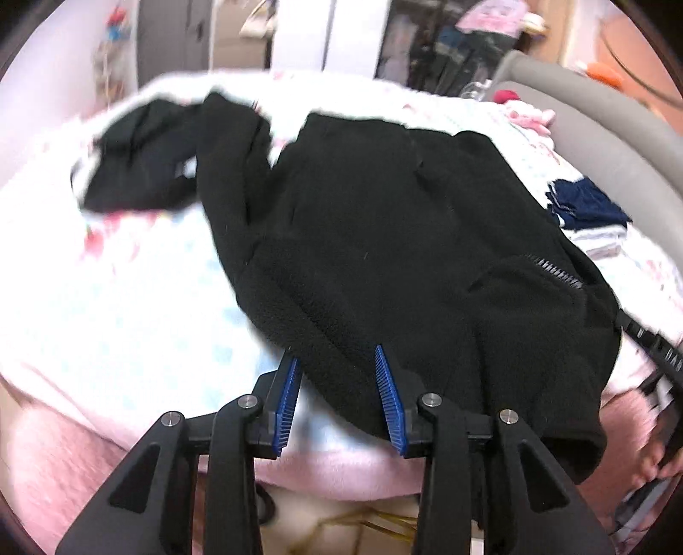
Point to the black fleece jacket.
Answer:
[384, 222]

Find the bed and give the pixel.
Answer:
(127, 299)

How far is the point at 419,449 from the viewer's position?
6.3cm

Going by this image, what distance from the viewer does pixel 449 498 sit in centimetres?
4.0
